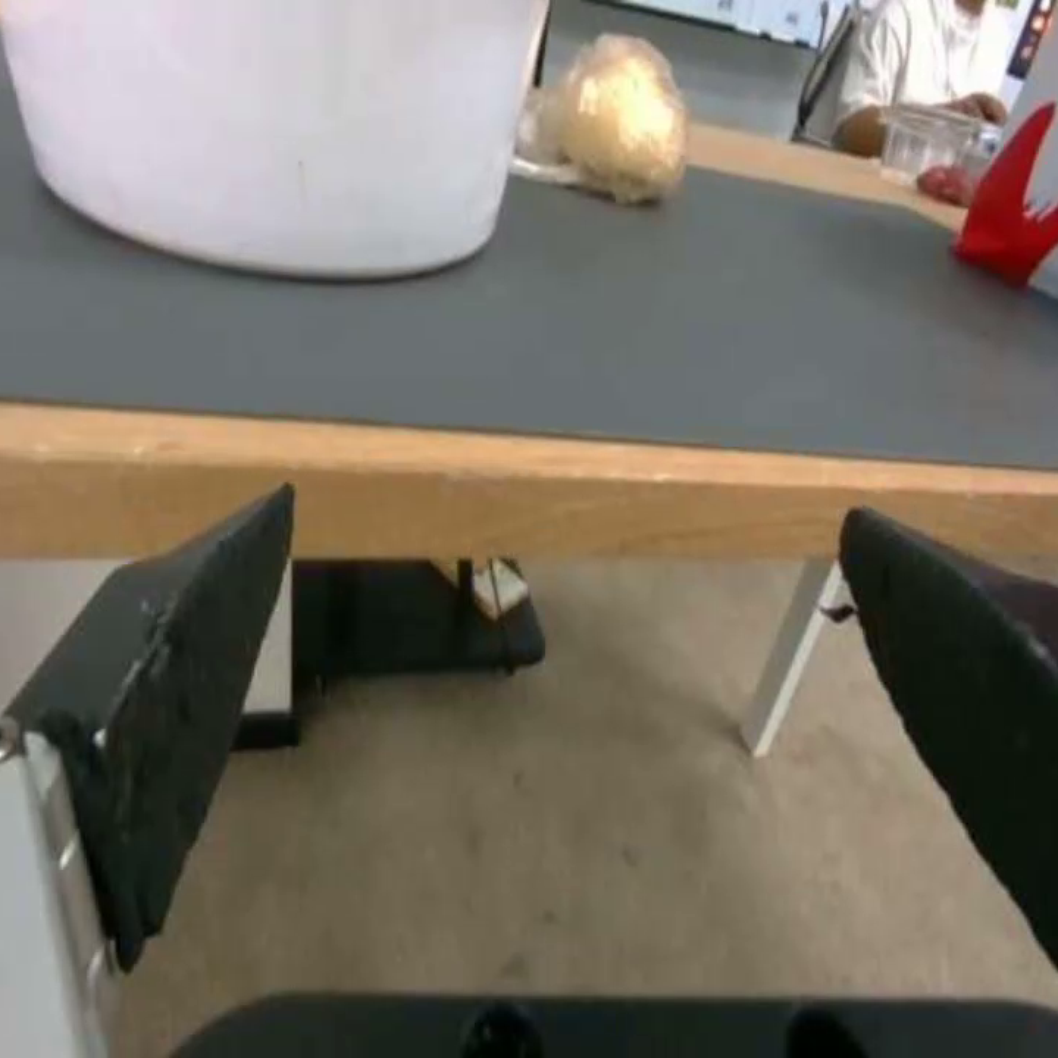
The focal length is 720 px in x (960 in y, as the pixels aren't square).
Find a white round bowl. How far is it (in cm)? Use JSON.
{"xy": [272, 125], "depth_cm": 22.9}
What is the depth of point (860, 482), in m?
0.250
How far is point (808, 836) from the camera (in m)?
1.199
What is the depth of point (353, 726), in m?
1.174
